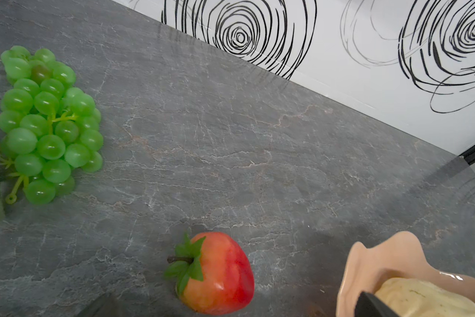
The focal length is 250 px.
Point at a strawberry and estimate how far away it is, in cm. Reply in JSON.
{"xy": [216, 279], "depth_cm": 18.5}
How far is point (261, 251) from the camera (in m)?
0.267
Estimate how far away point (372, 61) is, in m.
0.568
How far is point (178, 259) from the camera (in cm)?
19.0
